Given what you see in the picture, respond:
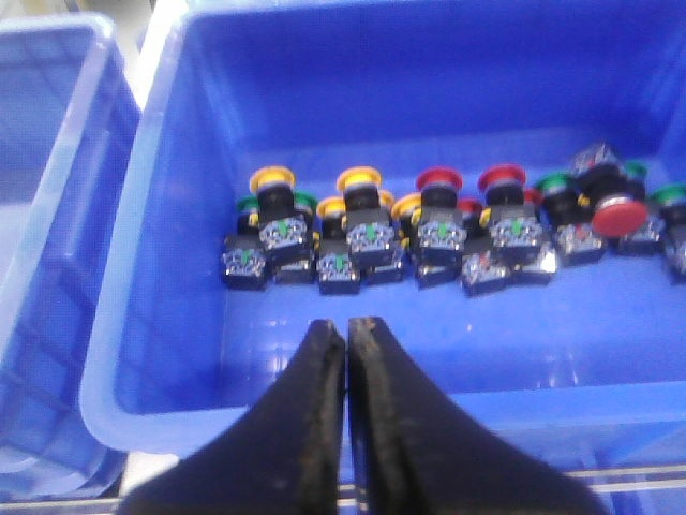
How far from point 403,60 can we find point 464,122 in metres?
0.10

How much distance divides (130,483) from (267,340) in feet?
0.44

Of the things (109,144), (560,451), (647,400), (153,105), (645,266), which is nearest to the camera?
(647,400)

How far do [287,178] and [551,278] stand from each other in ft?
0.74

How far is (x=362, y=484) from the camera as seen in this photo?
9.4 cm

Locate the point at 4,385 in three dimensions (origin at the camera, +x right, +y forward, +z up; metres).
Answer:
(-0.166, 0.259, -0.074)

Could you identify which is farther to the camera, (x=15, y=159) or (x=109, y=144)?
(x=15, y=159)

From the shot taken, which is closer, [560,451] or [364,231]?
[560,451]

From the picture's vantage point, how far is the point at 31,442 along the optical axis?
0.29m

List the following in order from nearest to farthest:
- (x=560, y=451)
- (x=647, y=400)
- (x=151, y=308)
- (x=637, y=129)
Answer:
(x=647, y=400), (x=151, y=308), (x=560, y=451), (x=637, y=129)

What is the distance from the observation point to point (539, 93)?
0.48 metres

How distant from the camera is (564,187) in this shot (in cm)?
44.2

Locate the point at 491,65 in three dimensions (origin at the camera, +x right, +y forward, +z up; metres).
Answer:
(0.126, 0.451, 0.143)

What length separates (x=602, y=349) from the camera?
0.40m

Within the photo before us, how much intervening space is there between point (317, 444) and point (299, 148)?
0.46 meters

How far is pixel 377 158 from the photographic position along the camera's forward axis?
0.52 m

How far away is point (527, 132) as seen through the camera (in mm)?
517

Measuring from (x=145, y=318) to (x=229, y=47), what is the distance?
24.0cm

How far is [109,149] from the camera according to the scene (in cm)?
36.8

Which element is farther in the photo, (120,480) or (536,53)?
(536,53)

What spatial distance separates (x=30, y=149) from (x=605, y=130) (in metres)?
0.55

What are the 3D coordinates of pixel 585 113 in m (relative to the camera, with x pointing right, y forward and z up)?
(0.229, 0.500, 0.114)

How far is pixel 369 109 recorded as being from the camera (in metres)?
0.49
